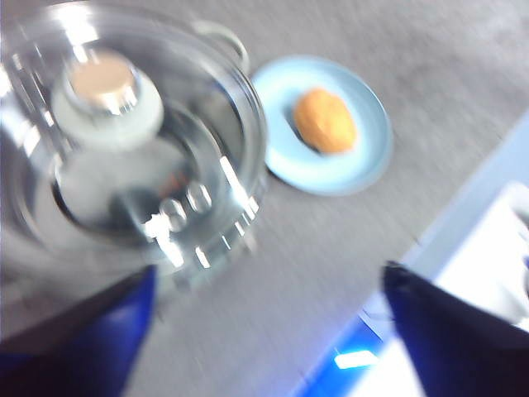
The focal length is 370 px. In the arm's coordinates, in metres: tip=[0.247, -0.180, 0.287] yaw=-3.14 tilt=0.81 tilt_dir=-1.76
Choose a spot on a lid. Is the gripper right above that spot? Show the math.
Lid: at (125, 140)
Going straight down, the gripper lands at: (217, 338)
Error right in the picture ≈ -0.081 m
Error up in the picture ≈ 0.115 m
Picture right, in the arm's axes = (cos(yaw), sin(yaw)) = (cos(-3.14), sin(-3.14)) = (-1.000, -0.002)
Picture up, in the arm's axes = (-sin(yaw), cos(yaw)) = (0.002, -1.000)
Move = error right × picture right + error up × picture up = -0.081 × (-1.000, -0.002) + 0.115 × (0.002, -1.000) = (0.081, -0.115) m
New position = tip + move = (0.247, -0.180) + (0.081, -0.115) = (0.328, -0.295) m
Distance to move = √(0.081² + (-0.115)²) = 0.141 m
Lined up (within 0.02 m)? 0.141 ≥ 0.02, so no
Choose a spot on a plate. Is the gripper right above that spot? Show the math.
Plate: at (364, 157)
Going straight down, the gripper lands at: (217, 338)
Error right in the picture ≈ 0.182 m
Error up in the picture ≈ 0.227 m
Picture right, in the arm's axes = (cos(yaw), sin(yaw)) = (cos(-3.14), sin(-3.14)) = (-1.000, -0.002)
Picture up, in the arm's axes = (-sin(yaw), cos(yaw)) = (0.002, -1.000)
Move = error right × picture right + error up × picture up = 0.182 × (-1.000, -0.002) + 0.227 × (0.002, -1.000) = (-0.182, -0.227) m
New position = tip + move = (0.247, -0.180) + (-0.182, -0.227) = (0.065, -0.407) m
Distance to move = √((-0.182)² + (-0.227)²) = 0.291 m
Lined up (within 0.02 m)? 0.291 ≥ 0.02, so no
